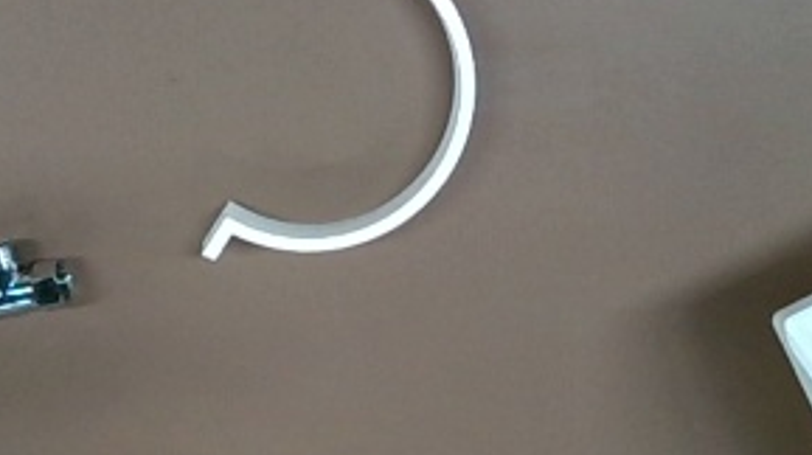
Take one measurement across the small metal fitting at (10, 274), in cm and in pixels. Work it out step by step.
True size ≈ 3.6 cm
Endpoints: (5, 242), (16, 312)
Apparent size = √((16 − 5)² + (312 − 242)²) = 71 px
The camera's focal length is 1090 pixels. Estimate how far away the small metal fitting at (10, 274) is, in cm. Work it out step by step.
Distance = focal length × true size / apparent size = 1090 × 3.6 / 71 = 55.3 cm
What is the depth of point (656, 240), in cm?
55.1
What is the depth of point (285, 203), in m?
0.554
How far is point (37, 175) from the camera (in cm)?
55.6
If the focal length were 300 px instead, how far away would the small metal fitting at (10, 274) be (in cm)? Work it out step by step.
Distance = focal length × true size / apparent size = 300 × 3.6 / 71 = 15.2 cm
